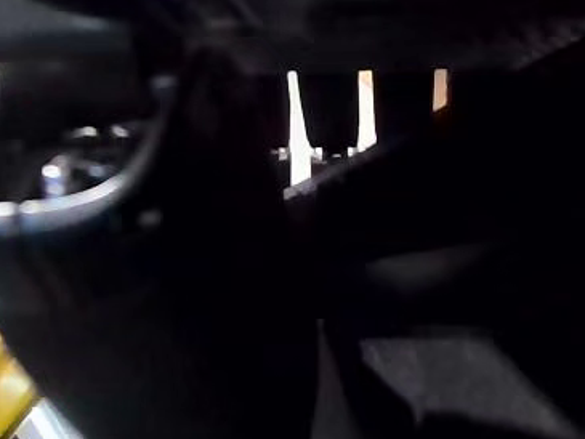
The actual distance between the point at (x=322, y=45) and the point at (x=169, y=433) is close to 2.2 in.
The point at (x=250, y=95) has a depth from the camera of 2.5 in.
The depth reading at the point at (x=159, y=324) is 2.3 in.
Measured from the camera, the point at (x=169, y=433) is 2.7 in away.
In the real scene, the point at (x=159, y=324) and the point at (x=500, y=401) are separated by 2.0 in, point to point.
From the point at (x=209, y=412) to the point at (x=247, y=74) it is 1.8 in.
